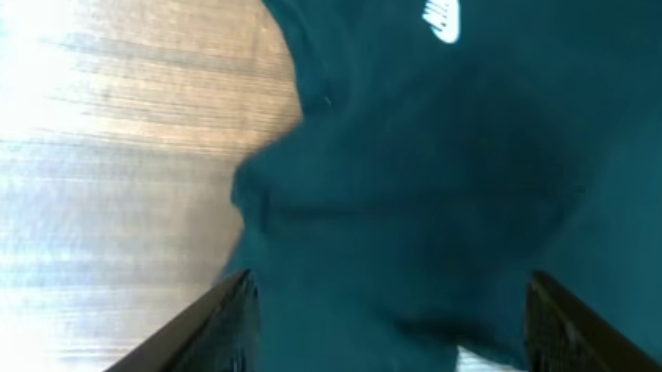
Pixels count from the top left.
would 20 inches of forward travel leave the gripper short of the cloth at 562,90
no

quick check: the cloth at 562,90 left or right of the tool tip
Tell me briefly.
Right, no doubt.

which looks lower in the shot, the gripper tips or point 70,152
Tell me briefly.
The gripper tips are lower in the shot.

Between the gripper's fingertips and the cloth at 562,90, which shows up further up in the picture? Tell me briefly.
In the picture, the cloth at 562,90 appears further up.

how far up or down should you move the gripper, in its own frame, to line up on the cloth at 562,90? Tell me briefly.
You'd move 3.1 inches down.

